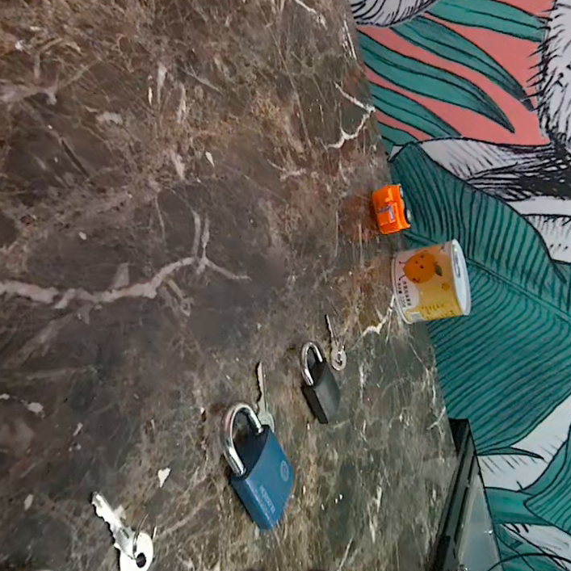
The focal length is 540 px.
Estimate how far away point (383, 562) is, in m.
0.430
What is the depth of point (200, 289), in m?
0.284
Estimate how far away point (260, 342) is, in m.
0.327
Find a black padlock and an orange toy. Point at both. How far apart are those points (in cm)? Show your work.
Black padlock: at (321, 384), depth ~ 36.2 cm
Orange toy: at (390, 195), depth ~ 54.1 cm
Offset across the image ~ 16.7 cm
Depth offset = 54.1 - 36.2 = 17.9 cm
Total distance = sqrt(offset across the image**2 + depth offset**2) = sqrt(16.7**2 + 17.9**2) = 24.5 cm
